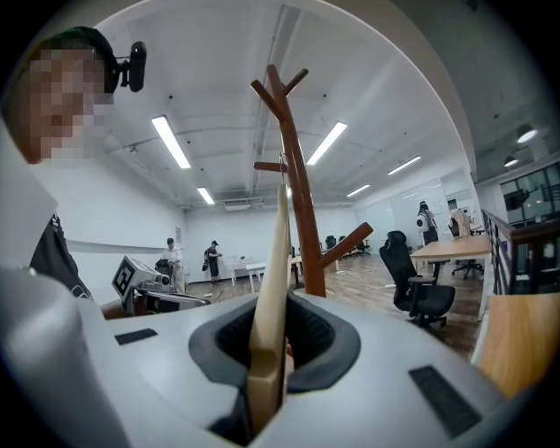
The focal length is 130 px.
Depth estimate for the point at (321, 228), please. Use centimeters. Approx. 565.5 cm.
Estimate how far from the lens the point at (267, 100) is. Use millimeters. Approx. 200 mm.
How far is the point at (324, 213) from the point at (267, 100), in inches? Approx. 234.6 in.
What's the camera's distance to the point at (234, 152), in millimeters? Approx. 2901 mm.
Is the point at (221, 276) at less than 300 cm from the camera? Nope.
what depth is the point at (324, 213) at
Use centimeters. Approx. 580.6 cm.
